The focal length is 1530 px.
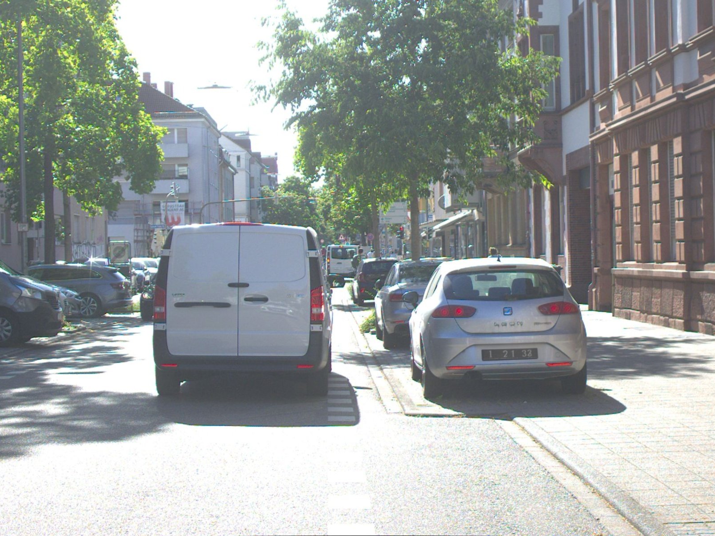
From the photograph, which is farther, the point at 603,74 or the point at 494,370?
the point at 603,74

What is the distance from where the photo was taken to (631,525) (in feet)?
28.1

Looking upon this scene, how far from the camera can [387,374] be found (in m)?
20.1

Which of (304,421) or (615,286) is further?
(615,286)

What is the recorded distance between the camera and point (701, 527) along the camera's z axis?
840 cm

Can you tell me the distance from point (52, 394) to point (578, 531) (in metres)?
9.93

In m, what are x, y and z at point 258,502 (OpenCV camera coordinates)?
(-0.60, 1.43, 9.39)

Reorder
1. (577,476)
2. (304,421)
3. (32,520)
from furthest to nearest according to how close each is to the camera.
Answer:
(304,421), (577,476), (32,520)

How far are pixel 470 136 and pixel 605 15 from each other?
9.55 meters

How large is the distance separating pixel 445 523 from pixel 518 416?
5880mm

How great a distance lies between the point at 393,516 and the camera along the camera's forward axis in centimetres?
887

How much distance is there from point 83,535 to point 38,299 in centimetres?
1973

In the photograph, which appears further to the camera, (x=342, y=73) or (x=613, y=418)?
(x=342, y=73)

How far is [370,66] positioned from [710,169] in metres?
6.84

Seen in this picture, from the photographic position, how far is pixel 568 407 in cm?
1523

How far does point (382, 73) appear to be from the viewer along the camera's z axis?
2959cm

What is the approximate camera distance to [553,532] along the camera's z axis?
331 inches

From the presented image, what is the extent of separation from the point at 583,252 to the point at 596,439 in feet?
94.7

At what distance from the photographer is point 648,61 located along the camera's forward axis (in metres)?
31.1

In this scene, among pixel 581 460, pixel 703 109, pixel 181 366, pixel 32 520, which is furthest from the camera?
pixel 703 109

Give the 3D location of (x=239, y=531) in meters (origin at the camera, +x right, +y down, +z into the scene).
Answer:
(-0.64, 1.42, 8.33)

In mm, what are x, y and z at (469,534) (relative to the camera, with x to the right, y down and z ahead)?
(612, 1446, 8360)

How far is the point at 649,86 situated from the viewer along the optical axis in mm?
30900
